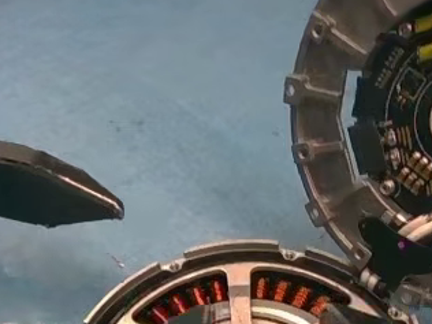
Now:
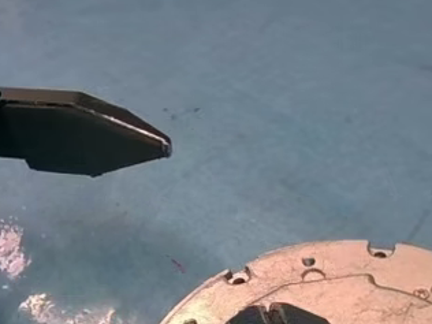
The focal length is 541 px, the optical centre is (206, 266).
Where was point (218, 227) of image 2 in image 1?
[154, 229]
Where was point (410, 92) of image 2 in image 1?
hidden
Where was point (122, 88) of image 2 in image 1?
[71, 99]
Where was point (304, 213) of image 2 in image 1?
[231, 218]
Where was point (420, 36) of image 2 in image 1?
hidden
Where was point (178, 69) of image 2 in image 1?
[125, 83]
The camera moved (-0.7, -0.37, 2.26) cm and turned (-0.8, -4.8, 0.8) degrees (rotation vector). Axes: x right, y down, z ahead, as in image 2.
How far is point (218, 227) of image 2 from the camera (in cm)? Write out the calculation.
Same point in image 1: (154, 229)
Lens distortion: small
Corrected for the turn = (154, 229) rotated by (0.8, 4.8, -0.8) degrees = (199, 222)
Parallax in x = 199 - 218 = -19 px
Pixels from centre = 199 - 206 = -7 px
Depth = (focal length × move right - pixels from centre × move ahead) / parallax = (541 × (-0.7) - (-7) × 2.26) / (-19) = (-378.7 - (-15.82)) / (-19) = -362.88 / (-19) = 19.1 cm
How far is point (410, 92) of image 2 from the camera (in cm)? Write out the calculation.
Same point in image 1: hidden, so can't triangulate
Estimated depth ≈ 22.7 cm
